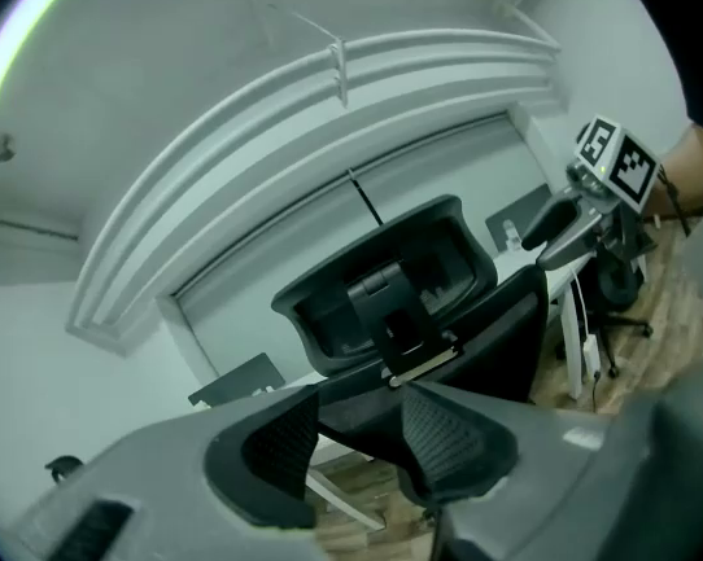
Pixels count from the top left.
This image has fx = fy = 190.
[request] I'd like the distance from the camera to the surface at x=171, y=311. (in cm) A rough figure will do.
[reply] 121 centimeters
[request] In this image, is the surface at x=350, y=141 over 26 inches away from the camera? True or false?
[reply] true
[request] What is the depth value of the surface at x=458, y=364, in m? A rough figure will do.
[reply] 0.24 meters
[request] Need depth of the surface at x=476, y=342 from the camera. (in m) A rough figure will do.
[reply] 0.23 meters
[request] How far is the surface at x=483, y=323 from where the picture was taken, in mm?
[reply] 227 millimeters
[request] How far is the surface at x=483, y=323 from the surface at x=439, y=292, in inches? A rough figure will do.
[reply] 3 inches
